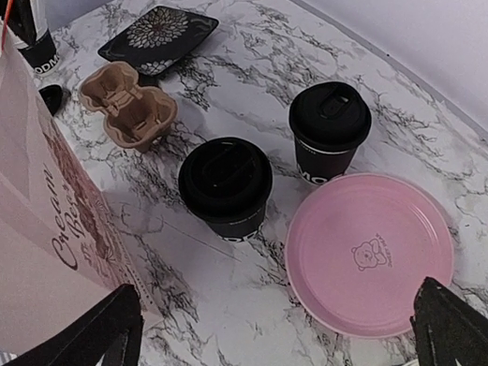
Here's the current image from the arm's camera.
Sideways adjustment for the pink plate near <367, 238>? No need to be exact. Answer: 110 millimetres right
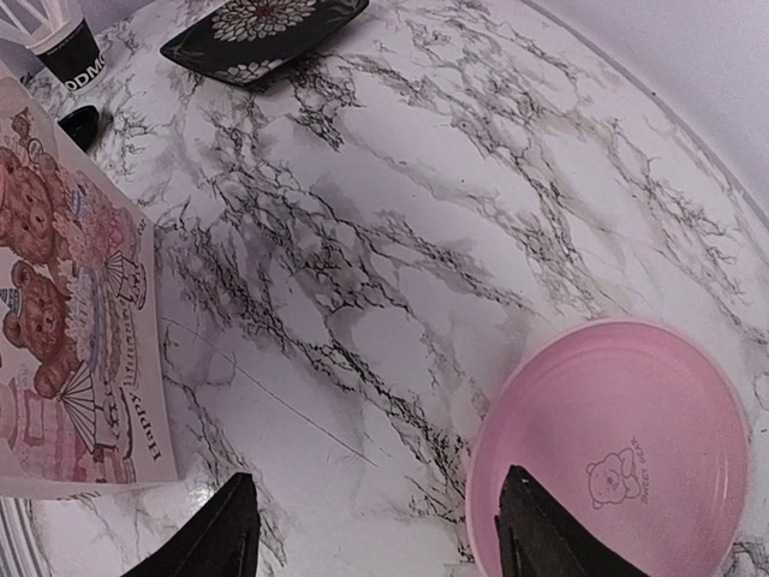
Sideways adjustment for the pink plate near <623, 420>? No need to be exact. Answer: 157 millimetres right
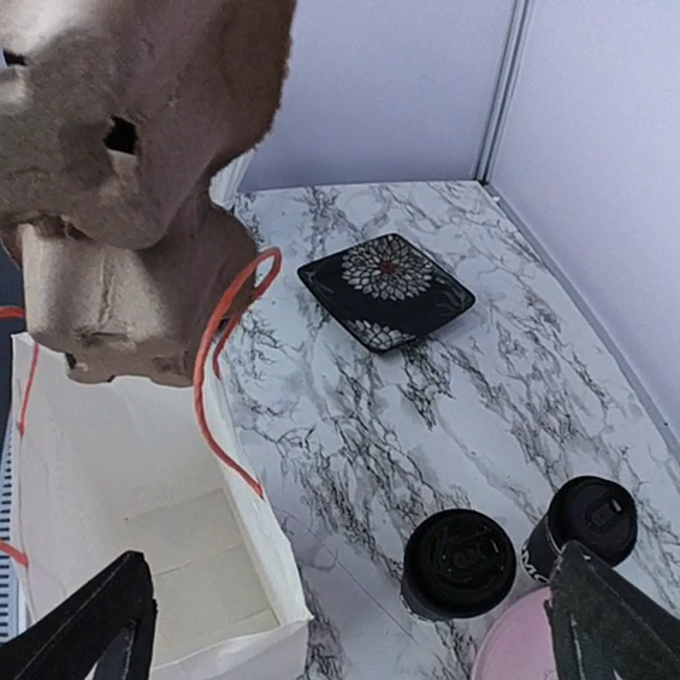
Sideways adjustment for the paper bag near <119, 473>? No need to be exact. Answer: 211 millimetres left
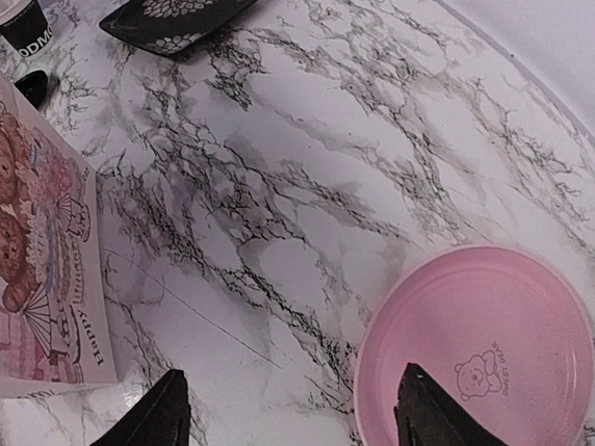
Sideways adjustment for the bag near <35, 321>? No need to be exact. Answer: 155 millimetres left
